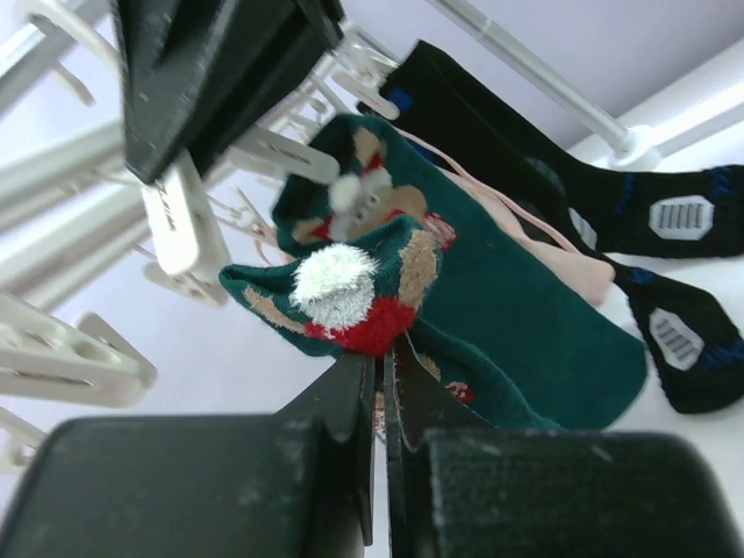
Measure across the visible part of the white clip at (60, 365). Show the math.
Real span ≈ 1.9 cm
Endpoints: (45, 397), (78, 331)
Apparent span = √((78 - 45)² + (397 - 331)²) = 74 px
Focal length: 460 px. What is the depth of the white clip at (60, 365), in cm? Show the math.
Depth = focal length · real span / apparent span = 460 · 1.9 / 74 = 11.8 cm
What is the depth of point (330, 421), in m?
0.076
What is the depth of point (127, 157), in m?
0.151
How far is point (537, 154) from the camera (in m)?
0.405
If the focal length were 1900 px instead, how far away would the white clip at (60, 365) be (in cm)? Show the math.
Depth = focal length · real span / apparent span = 1900 · 1.9 / 74 = 48.8 cm
